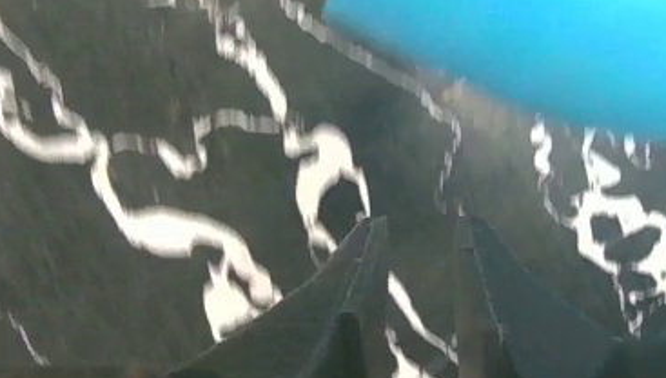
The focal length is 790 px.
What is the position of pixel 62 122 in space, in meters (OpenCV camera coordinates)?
(-0.069, -0.018, 0.213)

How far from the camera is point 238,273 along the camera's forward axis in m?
0.23

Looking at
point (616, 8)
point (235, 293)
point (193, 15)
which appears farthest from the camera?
point (235, 293)

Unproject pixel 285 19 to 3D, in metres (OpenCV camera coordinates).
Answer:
(-0.012, -0.044, 0.202)

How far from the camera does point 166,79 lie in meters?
0.21

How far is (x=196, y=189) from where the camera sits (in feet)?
0.72

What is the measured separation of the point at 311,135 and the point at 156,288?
0.06 m

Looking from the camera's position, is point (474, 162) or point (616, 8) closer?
point (616, 8)

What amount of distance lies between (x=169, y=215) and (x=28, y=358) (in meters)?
0.06

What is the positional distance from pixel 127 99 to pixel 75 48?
1.8 cm

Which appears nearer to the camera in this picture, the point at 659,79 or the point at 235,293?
the point at 659,79

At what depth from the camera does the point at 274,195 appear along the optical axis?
218mm

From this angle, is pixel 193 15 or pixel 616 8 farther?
pixel 193 15

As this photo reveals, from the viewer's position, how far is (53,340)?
23.4 cm

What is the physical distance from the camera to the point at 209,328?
0.761 feet

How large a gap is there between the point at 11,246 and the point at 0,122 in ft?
0.11

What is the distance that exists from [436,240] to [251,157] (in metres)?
0.06

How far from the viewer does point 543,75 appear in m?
0.14

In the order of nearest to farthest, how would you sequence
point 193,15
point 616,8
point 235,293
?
point 616,8 < point 193,15 < point 235,293

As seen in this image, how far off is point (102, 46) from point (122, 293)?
2.71 inches

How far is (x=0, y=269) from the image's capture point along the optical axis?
0.745ft

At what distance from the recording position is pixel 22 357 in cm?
23.6

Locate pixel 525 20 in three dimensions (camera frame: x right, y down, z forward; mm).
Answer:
(32, -28, 127)
